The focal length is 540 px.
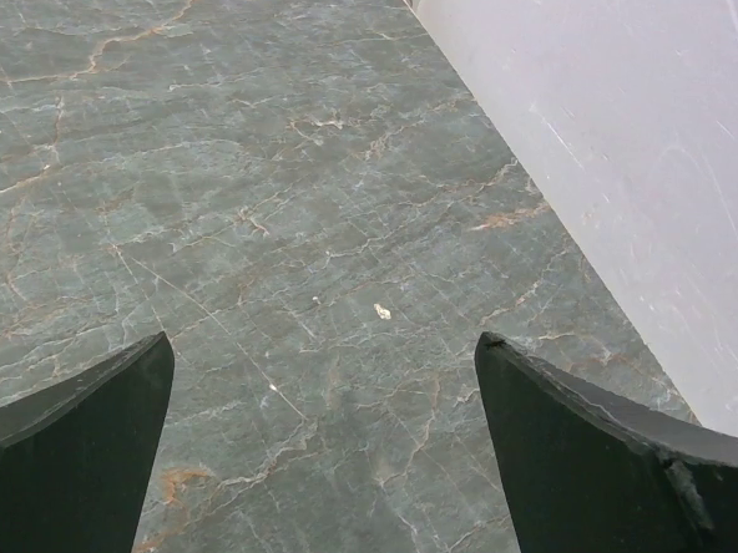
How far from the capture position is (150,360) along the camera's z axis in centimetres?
12.7

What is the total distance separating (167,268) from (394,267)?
0.12 meters

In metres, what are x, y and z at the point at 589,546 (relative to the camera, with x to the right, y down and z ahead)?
(0.036, 0.044, 0.089)

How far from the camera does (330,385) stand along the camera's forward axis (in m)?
0.24

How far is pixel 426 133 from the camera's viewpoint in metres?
0.38

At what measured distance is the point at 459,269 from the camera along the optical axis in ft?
1.01

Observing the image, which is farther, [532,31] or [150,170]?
[532,31]

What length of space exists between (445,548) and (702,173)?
249 millimetres

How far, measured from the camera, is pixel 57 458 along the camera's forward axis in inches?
3.30

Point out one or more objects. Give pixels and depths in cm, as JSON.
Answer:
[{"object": "pale wall", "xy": [676, 172], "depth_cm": 32.9}]

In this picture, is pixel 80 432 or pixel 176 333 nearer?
pixel 80 432

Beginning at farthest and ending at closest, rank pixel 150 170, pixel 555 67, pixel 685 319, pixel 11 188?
pixel 555 67 → pixel 685 319 → pixel 150 170 → pixel 11 188

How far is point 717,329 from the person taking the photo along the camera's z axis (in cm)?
31.2

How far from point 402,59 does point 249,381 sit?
0.31 m

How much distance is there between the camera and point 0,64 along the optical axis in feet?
1.01

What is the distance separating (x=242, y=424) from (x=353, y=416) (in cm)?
4.8

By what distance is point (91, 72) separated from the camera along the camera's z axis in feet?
1.07

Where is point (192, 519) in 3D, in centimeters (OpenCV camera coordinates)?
(-6.5, 8.9, 19.1)
